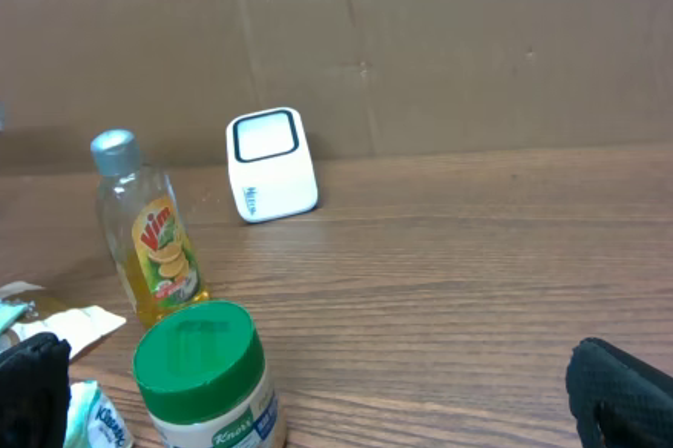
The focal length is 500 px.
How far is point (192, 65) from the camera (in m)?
0.676
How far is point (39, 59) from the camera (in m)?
0.753
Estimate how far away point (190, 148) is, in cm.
74.0
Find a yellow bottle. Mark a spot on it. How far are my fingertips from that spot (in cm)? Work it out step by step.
Where the fingertips would meet: at (330, 361), depth ≈ 9.5 cm
Yellow bottle: at (149, 244), depth ≈ 37.1 cm
Forward = object depth - fingertip depth = 37.1 - 9.5 = 27.6 cm
Right of the fingertips ≈ -13.6 cm
Down from the fingertips ≈ 1.5 cm
Total distance = √(forward² + right² + down²) = √(27.6² + (-13.6)² + 1.5²) = 30.8 cm
